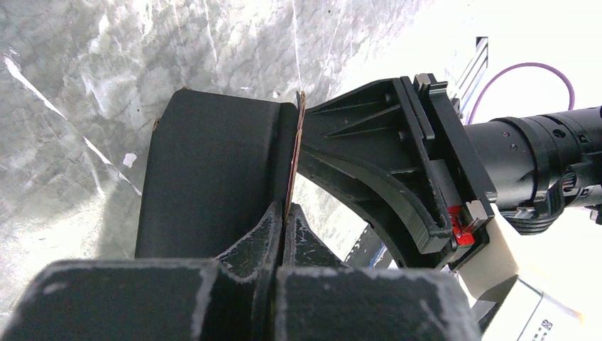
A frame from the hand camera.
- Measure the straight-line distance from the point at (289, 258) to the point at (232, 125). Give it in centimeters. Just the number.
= 9.2
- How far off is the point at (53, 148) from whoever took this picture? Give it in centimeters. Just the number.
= 13.9
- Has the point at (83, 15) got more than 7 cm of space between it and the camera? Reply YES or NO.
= YES
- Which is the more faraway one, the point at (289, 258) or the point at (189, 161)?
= point at (189, 161)
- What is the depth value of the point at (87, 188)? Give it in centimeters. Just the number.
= 15.2
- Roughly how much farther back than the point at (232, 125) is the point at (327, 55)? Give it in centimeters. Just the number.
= 11.1
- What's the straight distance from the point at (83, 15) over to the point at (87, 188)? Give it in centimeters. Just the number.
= 8.1
